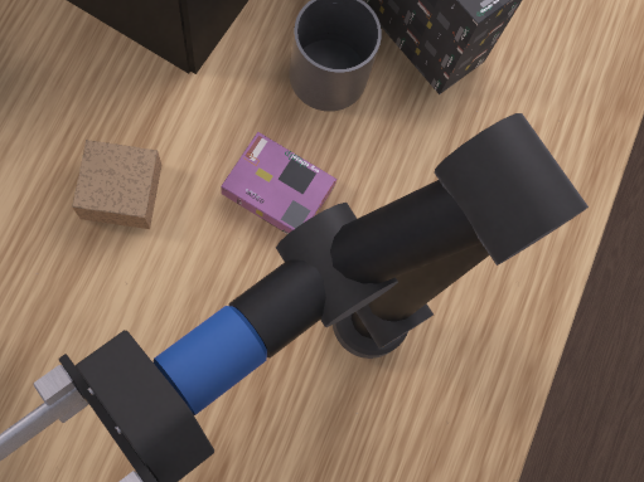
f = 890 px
**Please report the distance between the lens and the box near 277,184. I need it in inches. No need to be exact. Just the number.**
34

**What distance separates the mug near 333,44 from the camera? I need it in inches. No need to be exact. Just the number.**
37

**What depth would a depth sensor at the camera report for pixel 548,327? I need it in inches. No need to be exact. Just the number.**
35

